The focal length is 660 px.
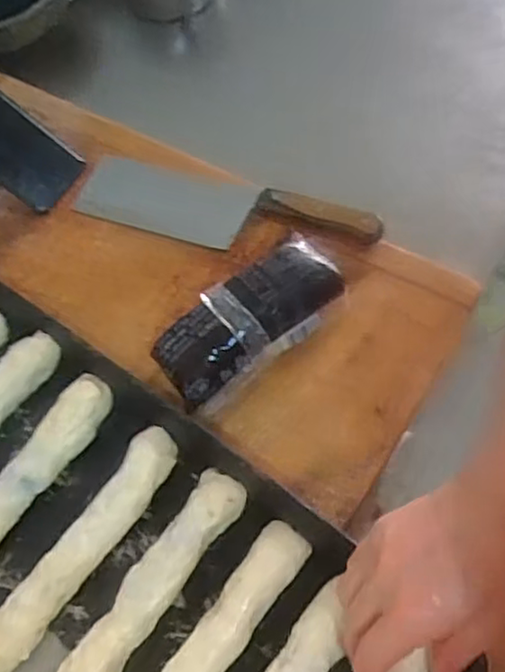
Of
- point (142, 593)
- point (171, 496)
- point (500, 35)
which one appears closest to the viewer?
point (142, 593)

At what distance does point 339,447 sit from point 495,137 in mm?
368

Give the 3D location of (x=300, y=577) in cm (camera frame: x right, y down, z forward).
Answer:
(3.4, 17.1, 46.5)

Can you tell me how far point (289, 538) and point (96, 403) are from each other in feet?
0.601

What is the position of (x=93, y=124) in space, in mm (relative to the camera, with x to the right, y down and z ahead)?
(-165, -220, 690)

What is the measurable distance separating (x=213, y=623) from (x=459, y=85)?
585 millimetres

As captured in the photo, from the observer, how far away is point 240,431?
0.538m

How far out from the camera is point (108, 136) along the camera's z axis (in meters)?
0.683

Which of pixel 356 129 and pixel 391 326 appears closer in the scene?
pixel 391 326

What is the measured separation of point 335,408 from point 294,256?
131 millimetres

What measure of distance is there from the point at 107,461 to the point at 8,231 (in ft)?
0.876

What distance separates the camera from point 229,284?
21.04 inches

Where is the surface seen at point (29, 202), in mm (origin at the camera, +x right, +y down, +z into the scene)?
(-222, -133, 663)

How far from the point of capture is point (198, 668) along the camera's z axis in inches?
16.72

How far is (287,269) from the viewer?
0.541m

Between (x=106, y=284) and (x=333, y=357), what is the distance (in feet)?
0.736

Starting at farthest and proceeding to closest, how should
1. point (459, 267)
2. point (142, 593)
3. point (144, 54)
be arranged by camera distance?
point (144, 54) → point (459, 267) → point (142, 593)

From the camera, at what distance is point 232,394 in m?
0.551

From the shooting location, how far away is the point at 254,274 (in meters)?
0.535

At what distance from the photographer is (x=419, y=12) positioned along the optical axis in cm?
74.8

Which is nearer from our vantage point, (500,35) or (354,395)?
(354,395)

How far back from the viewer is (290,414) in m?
0.542

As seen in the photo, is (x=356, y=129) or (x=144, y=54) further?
(x=144, y=54)
